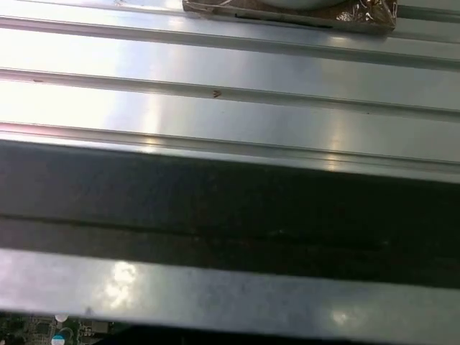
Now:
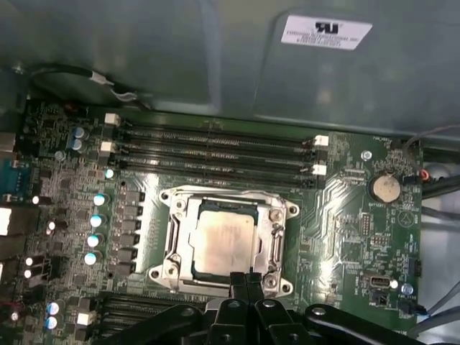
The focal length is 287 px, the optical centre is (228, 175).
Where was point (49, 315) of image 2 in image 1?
out of view
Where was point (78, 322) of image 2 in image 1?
out of view
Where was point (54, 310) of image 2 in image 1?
out of view
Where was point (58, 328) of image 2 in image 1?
out of view
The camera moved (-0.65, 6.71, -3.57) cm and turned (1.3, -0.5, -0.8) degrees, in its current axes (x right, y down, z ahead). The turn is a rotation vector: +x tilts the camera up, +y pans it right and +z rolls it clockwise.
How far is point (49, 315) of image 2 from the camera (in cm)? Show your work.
Same point in image 1: out of view, so can't triangulate
Estimated depth: about 19.7 cm
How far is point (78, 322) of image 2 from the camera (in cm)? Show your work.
Same point in image 1: out of view, so can't triangulate
Estimated depth: about 18.2 cm
